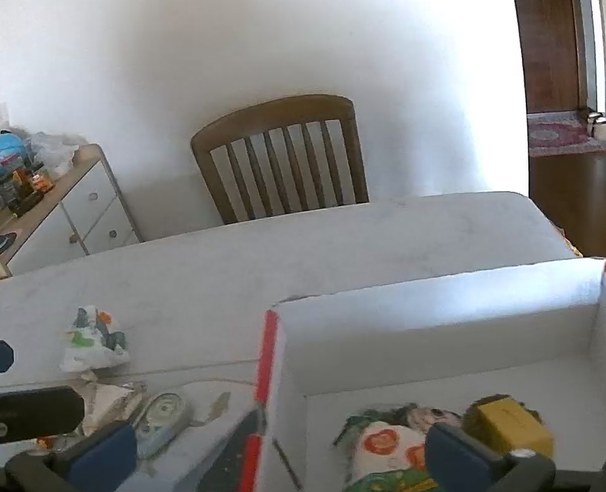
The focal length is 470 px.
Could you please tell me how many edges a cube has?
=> Twelve edges
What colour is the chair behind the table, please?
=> Brown
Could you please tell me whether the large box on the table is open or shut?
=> It is open
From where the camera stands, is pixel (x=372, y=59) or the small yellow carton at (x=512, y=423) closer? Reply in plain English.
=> Comparing pixel (x=372, y=59) and the small yellow carton at (x=512, y=423), the smaller distance from the camera belongs to the small yellow carton at (x=512, y=423).
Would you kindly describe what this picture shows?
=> A robot's gripper is over a pale table holding an open white box with a few items inside and some small items beside it, with a wooden chair and a white drawer unit behind.
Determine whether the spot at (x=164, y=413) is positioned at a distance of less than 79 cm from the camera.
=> Yep.
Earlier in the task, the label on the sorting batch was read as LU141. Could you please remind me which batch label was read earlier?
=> The batch label read earlier was LU141.
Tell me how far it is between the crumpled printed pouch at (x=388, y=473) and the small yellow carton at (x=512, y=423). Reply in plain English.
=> The distance from the crumpled printed pouch at (x=388, y=473) to the small yellow carton at (x=512, y=423) is 10 cm.
